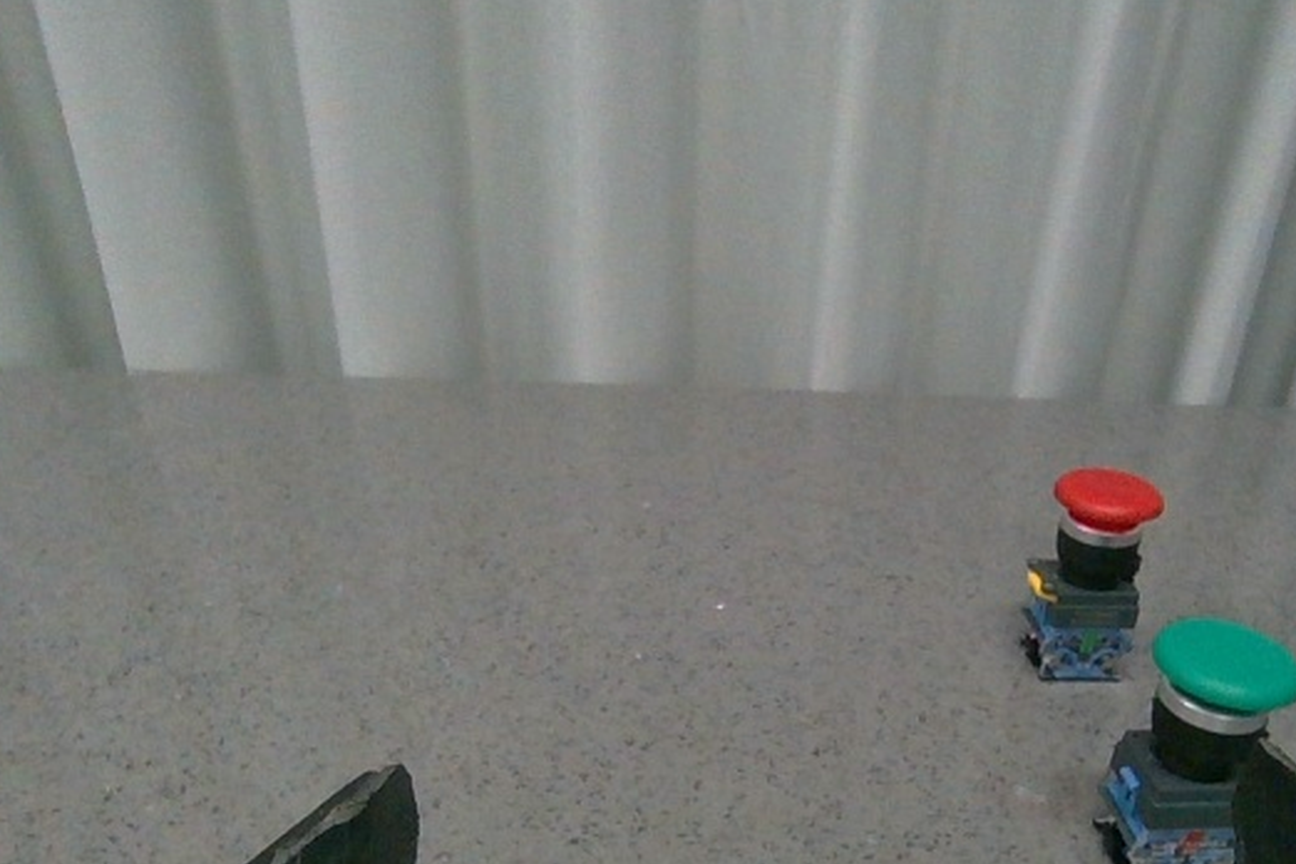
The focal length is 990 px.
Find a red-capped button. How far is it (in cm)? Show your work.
Position in the image: (1111, 502)
Edge pixels: (1058, 500), (1163, 500)
Size in the image = 1163 - 1058 = 105 px
Actual size ~ 3.7 cm
Distance from the camera = focal length * actual size / size in the image = 990 * 3.7 / 105 = 34.9 cm
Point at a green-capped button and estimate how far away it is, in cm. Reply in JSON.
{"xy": [1222, 664], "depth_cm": 26.3}
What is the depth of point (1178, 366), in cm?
67.1
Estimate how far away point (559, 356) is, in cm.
67.5
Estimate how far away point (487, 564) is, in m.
0.455
